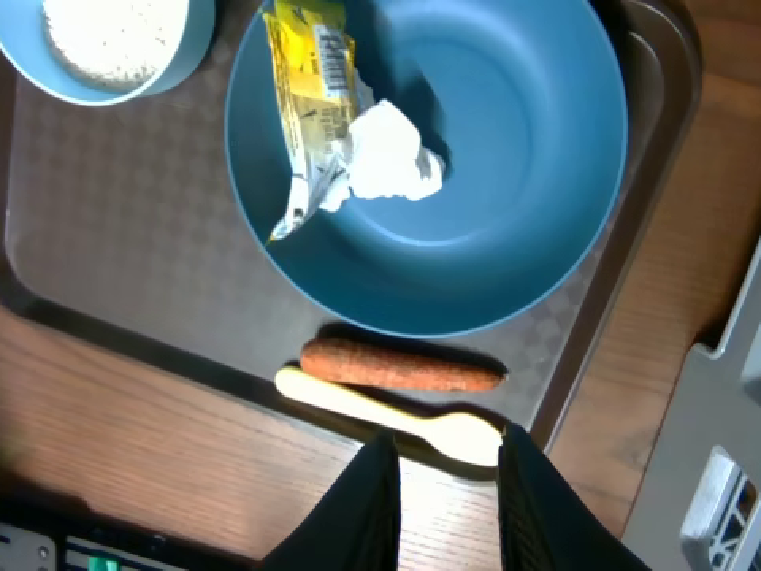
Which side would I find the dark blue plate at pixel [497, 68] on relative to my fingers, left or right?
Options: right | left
right
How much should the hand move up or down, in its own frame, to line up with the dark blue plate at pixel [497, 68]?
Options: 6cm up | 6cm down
6cm up
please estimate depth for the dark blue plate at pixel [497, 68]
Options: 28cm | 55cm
28cm
